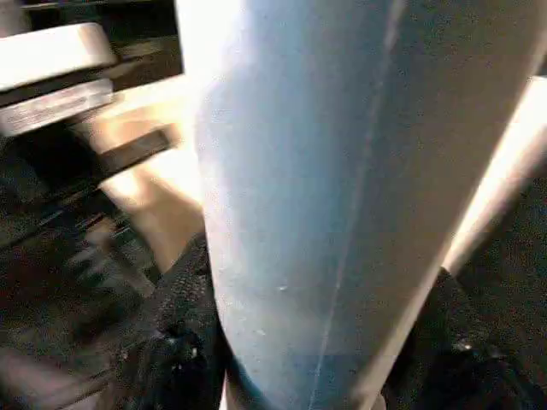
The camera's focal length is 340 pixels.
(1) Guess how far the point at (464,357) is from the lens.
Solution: 6.4 centimeters
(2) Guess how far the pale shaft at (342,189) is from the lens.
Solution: 4.3 centimeters
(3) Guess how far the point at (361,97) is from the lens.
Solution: 3.7 centimeters
